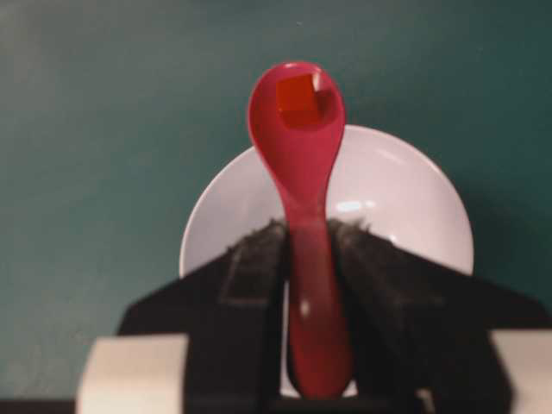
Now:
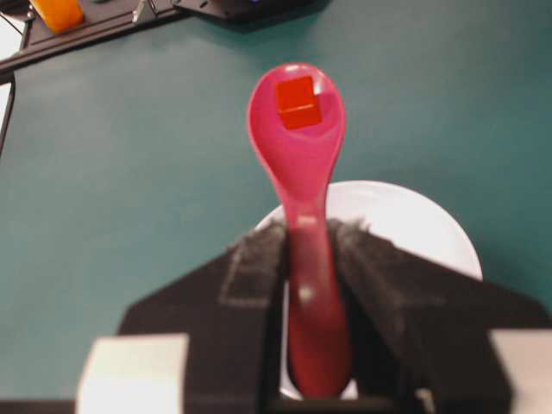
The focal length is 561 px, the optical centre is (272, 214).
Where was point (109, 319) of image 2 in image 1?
[54, 290]
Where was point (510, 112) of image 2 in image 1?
[499, 33]
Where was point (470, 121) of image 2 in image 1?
[454, 44]
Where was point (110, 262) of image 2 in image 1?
[52, 224]
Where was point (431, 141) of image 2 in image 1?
[410, 70]
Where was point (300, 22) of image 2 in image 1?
out of view
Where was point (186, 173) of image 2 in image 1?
[133, 117]
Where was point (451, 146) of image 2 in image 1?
[433, 75]
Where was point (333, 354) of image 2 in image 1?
moved
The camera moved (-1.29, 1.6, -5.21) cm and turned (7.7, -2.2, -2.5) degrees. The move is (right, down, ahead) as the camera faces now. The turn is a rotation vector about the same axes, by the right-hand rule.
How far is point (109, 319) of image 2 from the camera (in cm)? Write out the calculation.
In image 1: (54, 290)
Lens distortion: small
Without the rotation = (54, 290) rotated by (-7.7, 2.2, 2.5) degrees = (68, 358)
Parallax in x = 68 - 109 = -41 px
Pixels from centre = 68 - 272 = -204 px
Depth = (focal length × move right - pixels from centre × move ahead) / parallax = (561 × (-1.29) - (-204) × (-5.21)) / (-41) = (-723.69 - 1062.84) / (-41) = -1786.53 / (-41) = 43.6 cm
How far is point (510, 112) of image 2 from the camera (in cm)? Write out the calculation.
In image 1: (499, 33)
Lens distortion: small
Without the rotation = (499, 33) rotated by (-7.7, 2.2, 2.5) degrees = (523, 121)
Parallax in x = 523 - 510 = 13 px
Pixels from centre = 523 - 272 = 251 px
Depth = (focal length × move right - pixels from centre × move ahead) / parallax = (561 × (-1.29) - 251 × (-5.21)) / 13 = (-723.69 - (-1307.71)) / 13 = 584.02 / 13 = 44.9 cm
